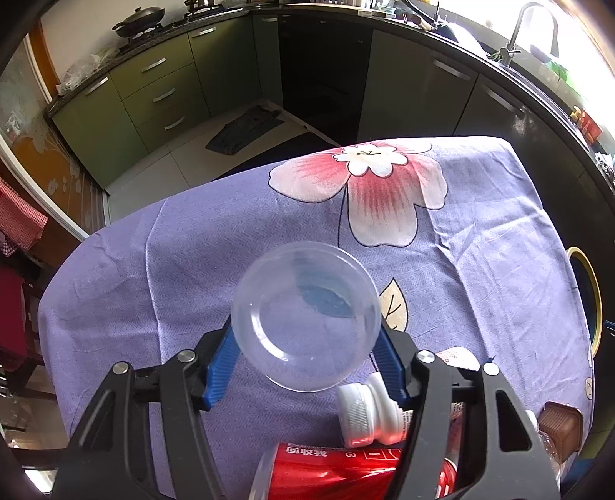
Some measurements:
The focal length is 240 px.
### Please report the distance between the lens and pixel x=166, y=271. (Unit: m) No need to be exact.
I'd say 0.15 m.

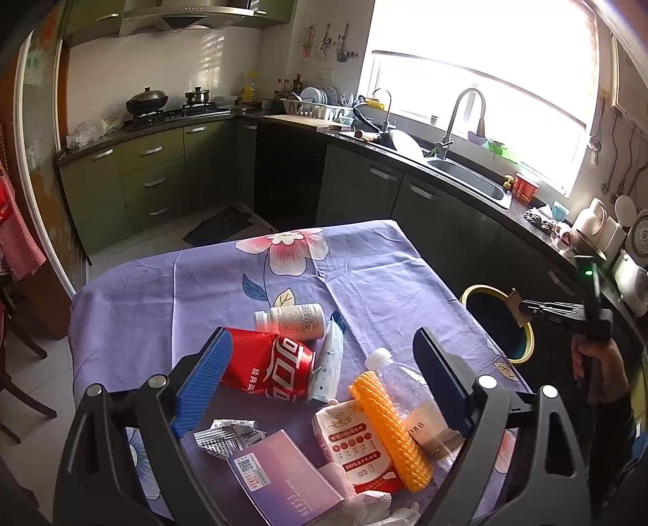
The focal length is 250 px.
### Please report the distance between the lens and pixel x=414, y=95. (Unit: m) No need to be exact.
I'd say 1.20 m.

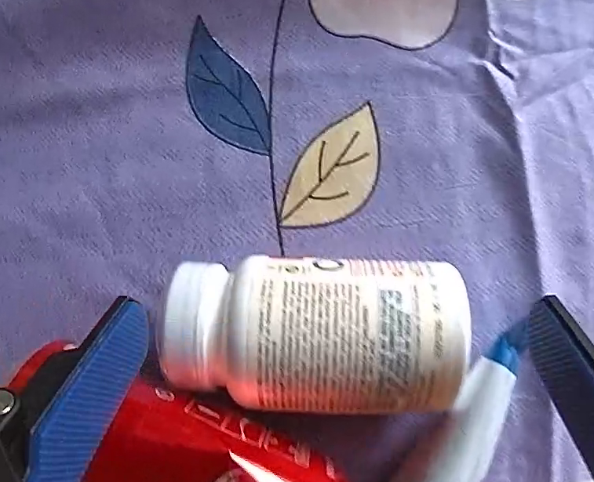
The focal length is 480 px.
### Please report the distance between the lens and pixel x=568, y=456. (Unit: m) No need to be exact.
I'd say 0.16 m.

